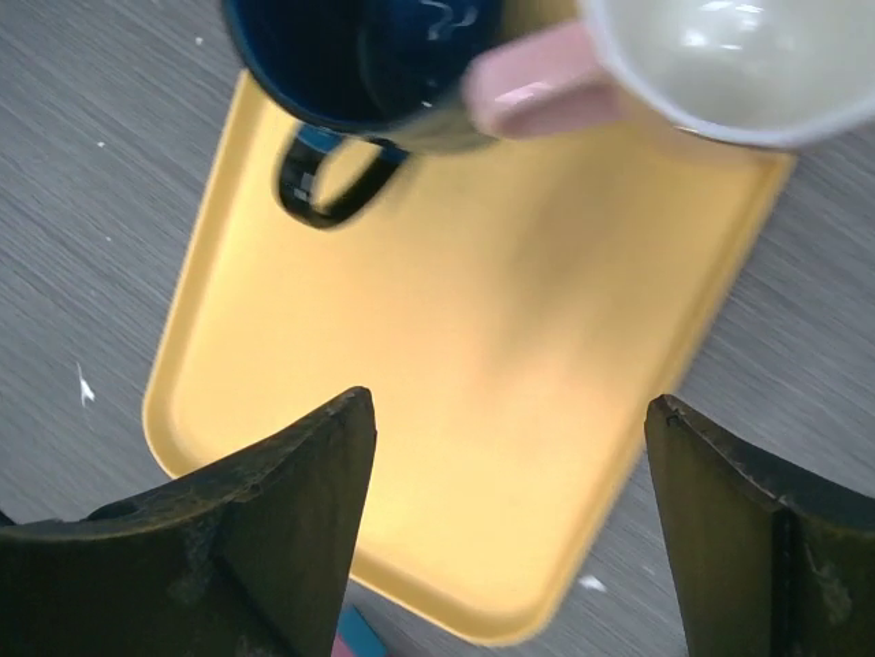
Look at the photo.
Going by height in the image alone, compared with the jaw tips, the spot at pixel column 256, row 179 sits higher.
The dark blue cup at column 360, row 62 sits 0.18 metres from the gripper's fingertips.
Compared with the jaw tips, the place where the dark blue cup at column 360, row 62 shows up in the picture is higher.
